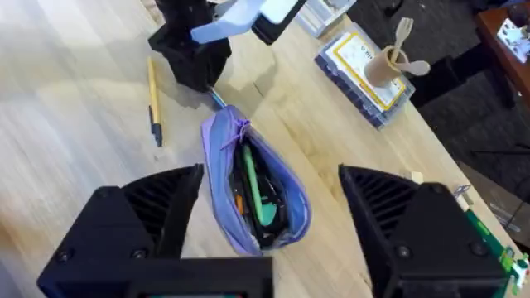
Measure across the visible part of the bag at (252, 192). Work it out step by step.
Actual span ≈ 21.5 cm
Edge pixels: (209, 119), (284, 245)
Apparent span = sqrt((284 - 209)^2 + (245 - 119)^2) = 147 px
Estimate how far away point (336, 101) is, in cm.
59.8
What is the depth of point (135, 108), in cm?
44.8
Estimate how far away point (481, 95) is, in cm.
244.0
